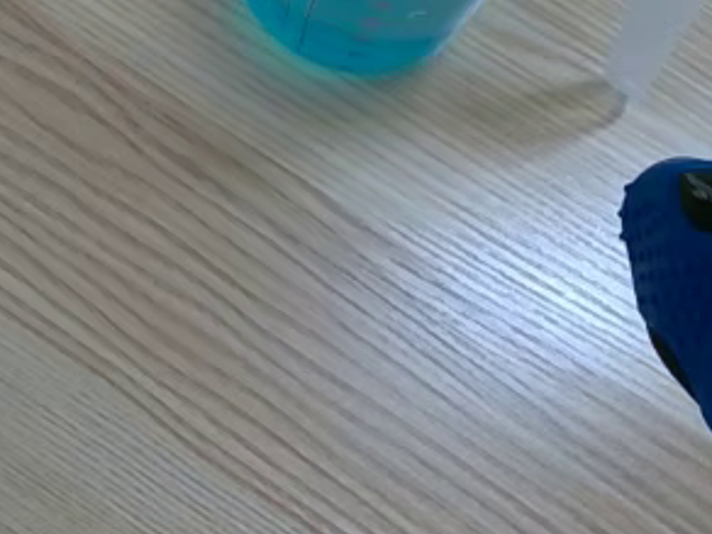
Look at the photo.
does pixel <562, 3> sit closer to the lens than pixel <206, 518> does
Yes or no?
No.
Find the distance between pixel <220, 245> and pixel <562, 3>. Reply in plain English.
Just about 142mm.
What's the z-distance of pixel <544, 18> from the camera? Reply in plain English.
Around 312mm.
Let me check the distance from pixel <688, 484> to pixel <206, 518>. Reply in plain English.
Straight line: 135mm.
